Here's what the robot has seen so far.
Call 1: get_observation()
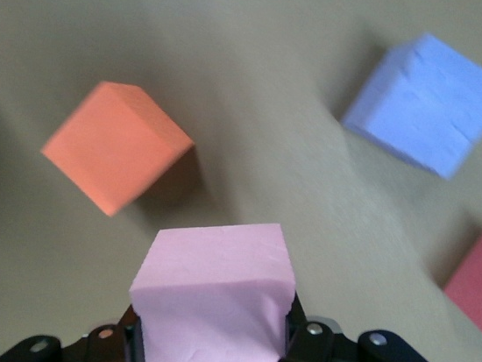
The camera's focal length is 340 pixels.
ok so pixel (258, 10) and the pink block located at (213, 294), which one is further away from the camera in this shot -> pixel (258, 10)
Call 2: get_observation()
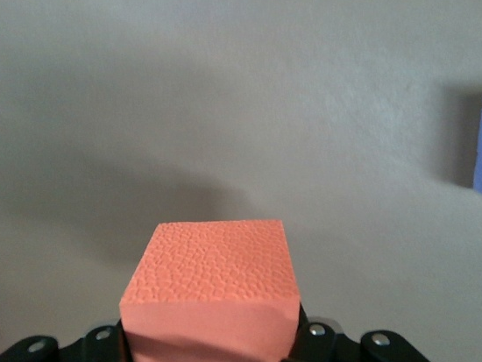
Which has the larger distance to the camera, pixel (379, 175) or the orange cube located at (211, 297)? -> pixel (379, 175)
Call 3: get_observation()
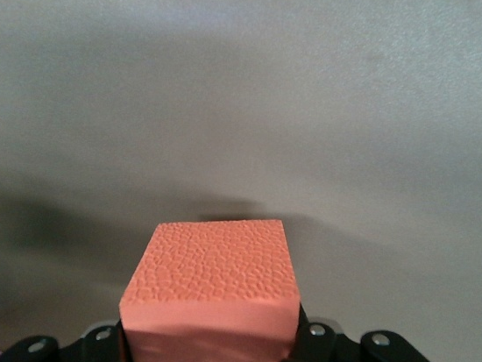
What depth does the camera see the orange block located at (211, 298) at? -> about 0.108 meters
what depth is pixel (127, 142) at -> about 0.184 meters
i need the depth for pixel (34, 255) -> about 0.216 meters
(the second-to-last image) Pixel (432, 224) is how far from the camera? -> about 0.226 meters
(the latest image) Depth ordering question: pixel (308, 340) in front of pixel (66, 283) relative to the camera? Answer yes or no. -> yes
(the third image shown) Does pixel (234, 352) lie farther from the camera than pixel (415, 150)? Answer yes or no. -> no
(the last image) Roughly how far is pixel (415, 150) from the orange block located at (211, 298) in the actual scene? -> about 0.130 meters
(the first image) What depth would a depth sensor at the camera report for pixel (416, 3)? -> about 0.233 meters
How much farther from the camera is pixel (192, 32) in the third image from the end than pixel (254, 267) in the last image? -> 0.122 meters
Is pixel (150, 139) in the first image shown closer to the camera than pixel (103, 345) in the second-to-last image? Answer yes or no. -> no
